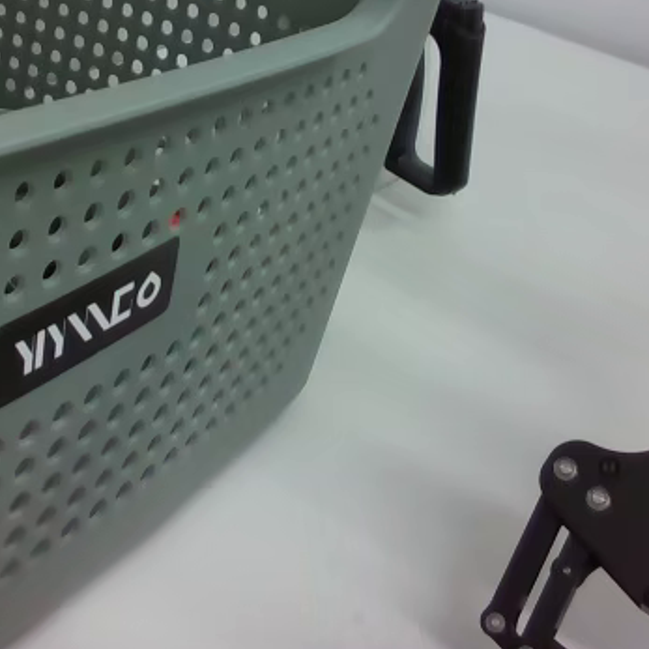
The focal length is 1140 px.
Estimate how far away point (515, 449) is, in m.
0.405
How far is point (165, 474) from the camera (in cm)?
31.4
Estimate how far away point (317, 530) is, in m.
0.351
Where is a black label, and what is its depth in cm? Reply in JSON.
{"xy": [64, 331], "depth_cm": 24.0}
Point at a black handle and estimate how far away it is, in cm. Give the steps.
Location: (461, 30)
Edges: (421, 187), (482, 4)
Size in the image = √((482 - 421)² + (187 - 4)²) = 193 px
Physical size ≈ 9.0 cm
Depth = focal length × physical size / size in the image = 1140 × 9.0 / 193 = 53.2 cm
